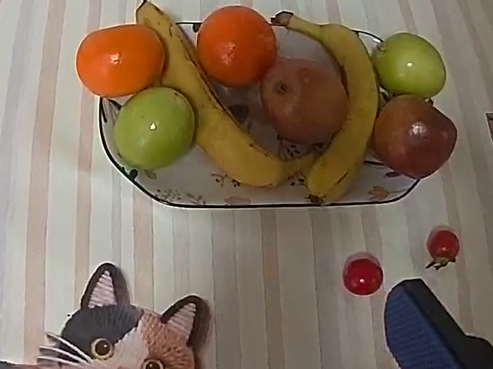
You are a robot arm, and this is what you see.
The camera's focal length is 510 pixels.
**The plate at 191,183 to the green apple at 153,127, how far? Answer in cm. Tell me briefly.**
Between the plate at 191,183 and the green apple at 153,127, the distance is 6.2 cm.

**How wide does the green apple at 153,127 measure? Answer in cm. Tell me briefly.**
Edge to edge, the green apple at 153,127 spans 5.9 cm.

**Depth reading at the green apple at 153,127? Answer in cm. Tell me briefly.**
The distance between the lens and the green apple at 153,127 is 34.8 cm.

